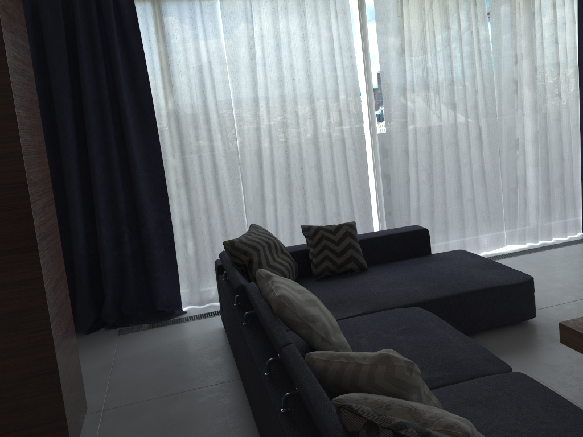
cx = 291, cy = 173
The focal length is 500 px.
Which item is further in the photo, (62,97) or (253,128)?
(253,128)

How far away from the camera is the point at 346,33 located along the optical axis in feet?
13.9

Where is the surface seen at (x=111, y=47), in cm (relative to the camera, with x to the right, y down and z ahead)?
(-133, -93, 371)

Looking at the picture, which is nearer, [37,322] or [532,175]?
[37,322]

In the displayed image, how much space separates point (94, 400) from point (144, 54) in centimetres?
244

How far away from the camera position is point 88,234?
382cm

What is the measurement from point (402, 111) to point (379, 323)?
7.25 ft

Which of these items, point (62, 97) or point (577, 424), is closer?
point (577, 424)

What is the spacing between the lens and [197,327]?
369cm

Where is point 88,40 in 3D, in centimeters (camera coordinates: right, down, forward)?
(-149, -98, 370)

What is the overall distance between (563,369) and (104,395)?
2.49 m

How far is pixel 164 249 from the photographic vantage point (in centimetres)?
395

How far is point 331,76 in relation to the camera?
424 centimetres

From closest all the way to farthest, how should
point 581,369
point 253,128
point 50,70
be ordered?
point 581,369
point 50,70
point 253,128

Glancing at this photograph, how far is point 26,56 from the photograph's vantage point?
8.02 feet

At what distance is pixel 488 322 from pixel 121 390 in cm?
220

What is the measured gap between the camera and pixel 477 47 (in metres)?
4.50

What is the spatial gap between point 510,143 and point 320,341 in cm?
329

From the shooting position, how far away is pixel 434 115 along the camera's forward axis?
4479 millimetres

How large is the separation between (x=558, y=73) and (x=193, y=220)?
141 inches

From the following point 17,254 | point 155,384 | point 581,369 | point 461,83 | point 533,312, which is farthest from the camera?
point 461,83

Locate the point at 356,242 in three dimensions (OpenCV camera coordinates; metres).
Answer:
(0.46, 0.49, 3.58)

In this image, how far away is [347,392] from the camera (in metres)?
1.69
